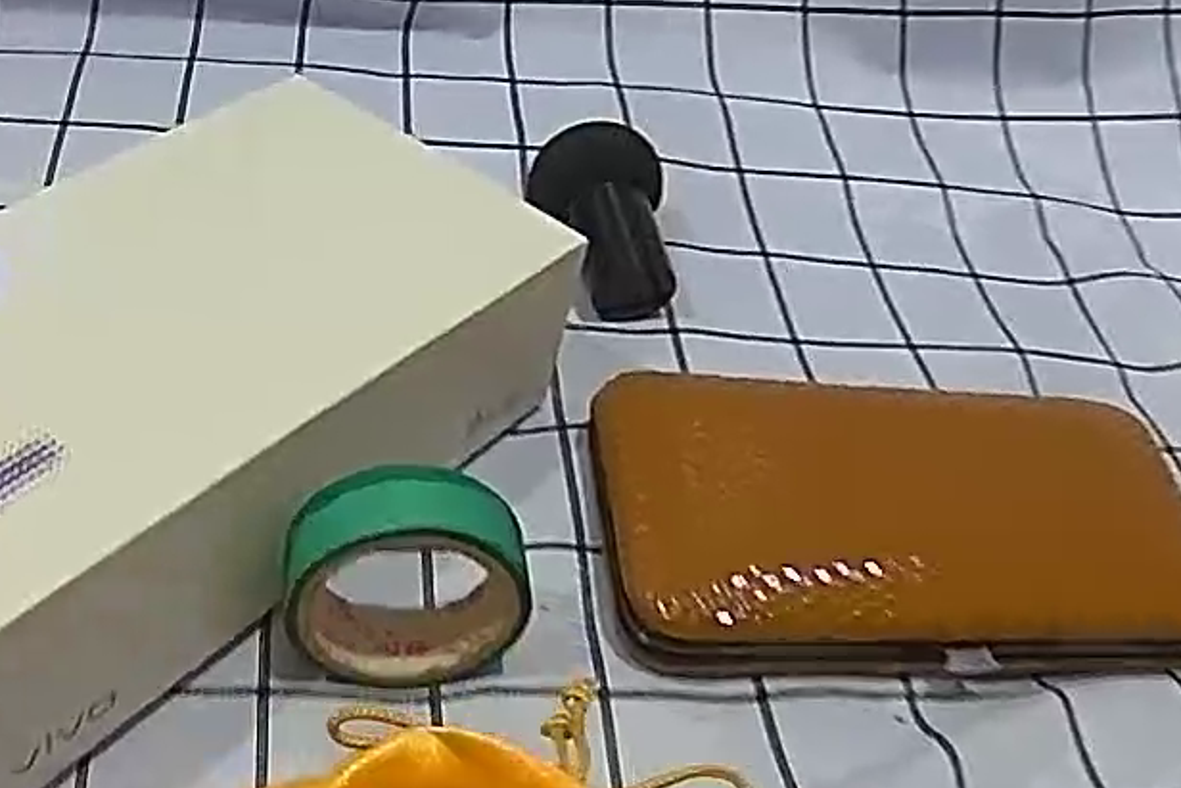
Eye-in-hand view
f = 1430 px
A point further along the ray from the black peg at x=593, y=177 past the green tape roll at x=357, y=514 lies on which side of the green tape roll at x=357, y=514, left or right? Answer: Left
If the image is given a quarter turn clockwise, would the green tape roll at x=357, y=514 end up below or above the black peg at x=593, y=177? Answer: Above
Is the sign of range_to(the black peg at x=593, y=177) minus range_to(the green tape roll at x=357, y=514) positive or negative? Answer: Positive
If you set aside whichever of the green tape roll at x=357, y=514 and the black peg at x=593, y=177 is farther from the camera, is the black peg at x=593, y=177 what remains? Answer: No
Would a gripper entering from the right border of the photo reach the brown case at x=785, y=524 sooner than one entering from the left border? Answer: Yes
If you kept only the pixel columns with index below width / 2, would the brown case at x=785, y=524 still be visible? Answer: No
